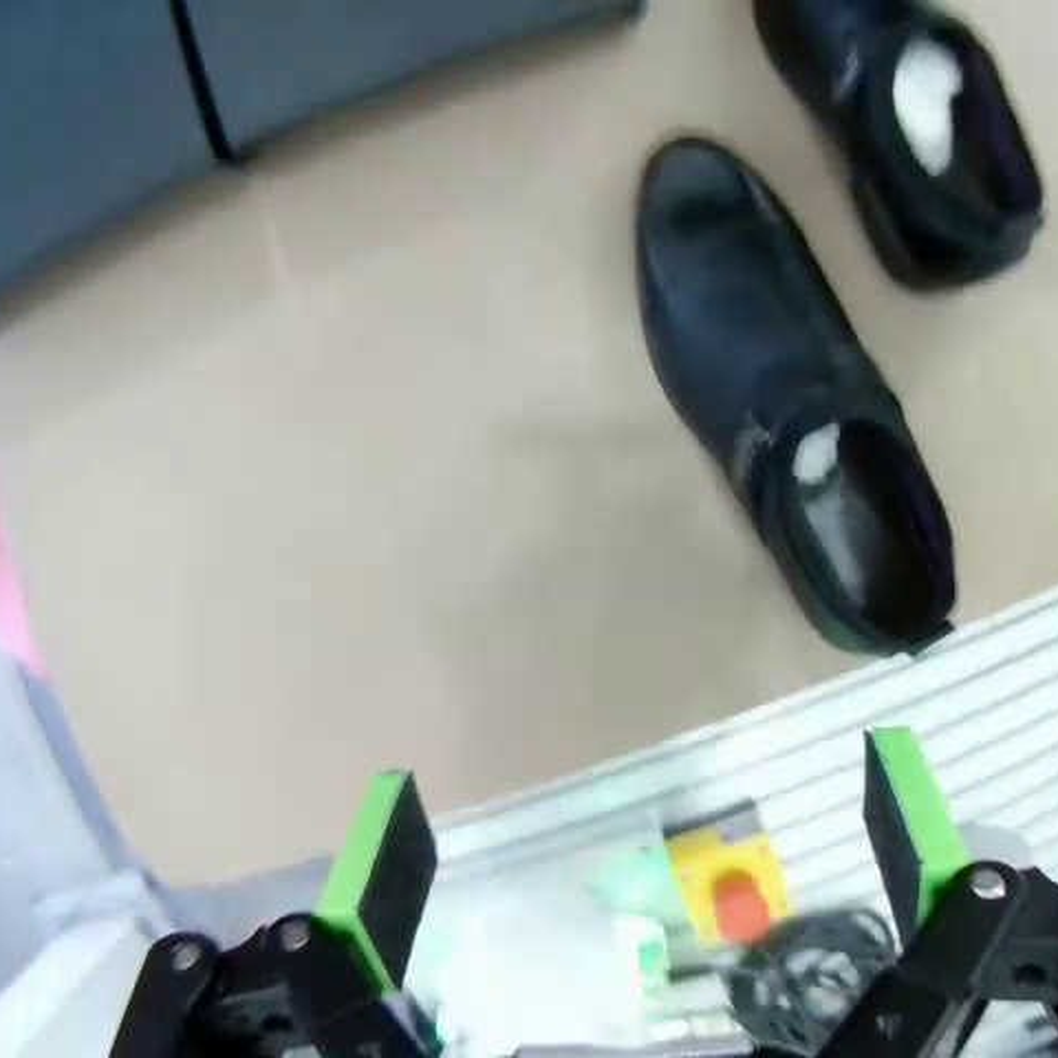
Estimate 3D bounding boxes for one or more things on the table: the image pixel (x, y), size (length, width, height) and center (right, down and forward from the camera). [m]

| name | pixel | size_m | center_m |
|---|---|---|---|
| black leather shoe | [748, 340] | [0.253, 0.085, 0.095] | [0.109, -0.068, 0.347] |

